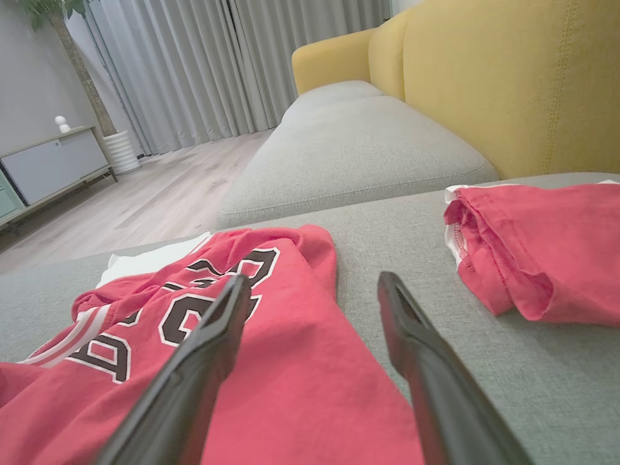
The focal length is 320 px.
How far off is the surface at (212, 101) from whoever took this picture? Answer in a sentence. The estimated depth of the surface at (212, 101) from the camera is 137.6 inches.
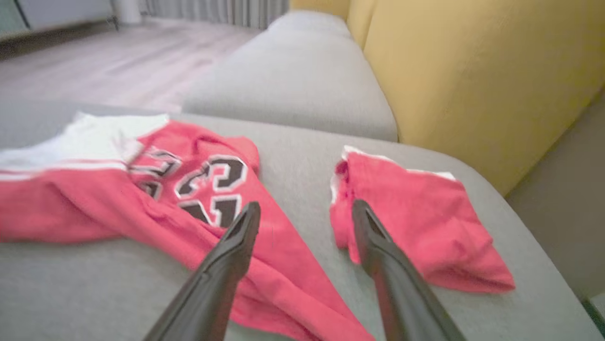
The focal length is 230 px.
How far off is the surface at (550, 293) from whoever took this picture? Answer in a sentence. The estimated depth of the surface at (550, 293) from the camera is 9.0 inches.
